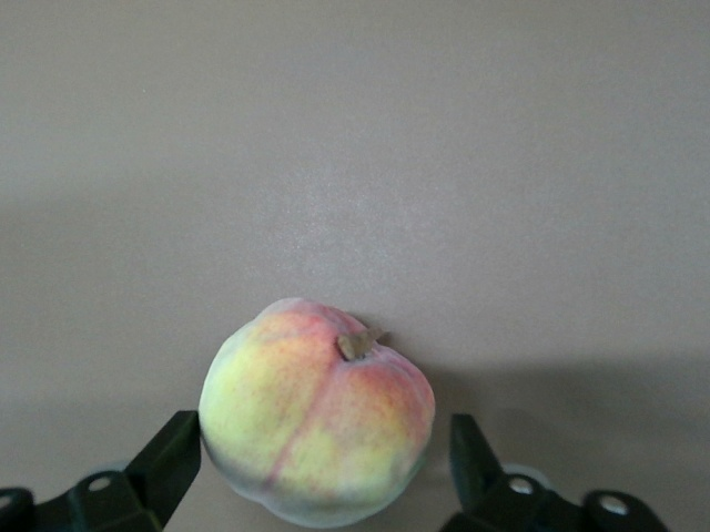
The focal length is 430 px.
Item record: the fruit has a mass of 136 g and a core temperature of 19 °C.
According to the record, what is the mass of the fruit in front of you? 136 g
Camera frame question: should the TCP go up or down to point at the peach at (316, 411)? Up
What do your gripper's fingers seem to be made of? Black plastic or coated metal
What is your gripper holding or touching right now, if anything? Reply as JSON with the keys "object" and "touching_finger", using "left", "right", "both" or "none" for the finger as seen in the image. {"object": "peach", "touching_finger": "left"}
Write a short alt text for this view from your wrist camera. Peach between two black gripper fingers
